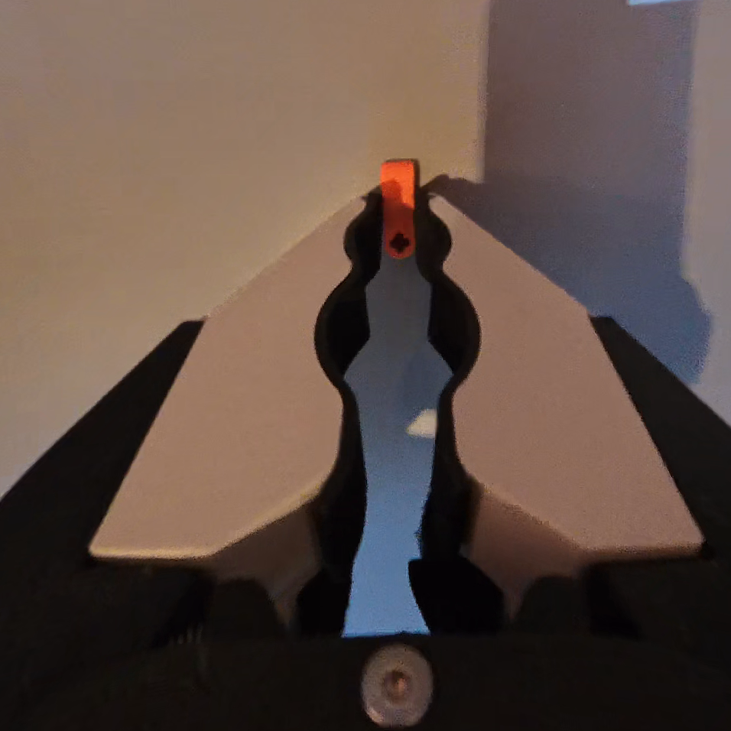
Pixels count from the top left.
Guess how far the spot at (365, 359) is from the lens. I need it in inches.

Depth: 6.4 in.

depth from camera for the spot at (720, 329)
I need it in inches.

That's 5.7 in.

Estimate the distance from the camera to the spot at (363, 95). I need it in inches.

5.7 in, roughly.

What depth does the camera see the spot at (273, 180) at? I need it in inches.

6.1 in or so.

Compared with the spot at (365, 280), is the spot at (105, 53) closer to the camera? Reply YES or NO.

NO

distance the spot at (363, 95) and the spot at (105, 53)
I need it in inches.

Just about 2.8 in.

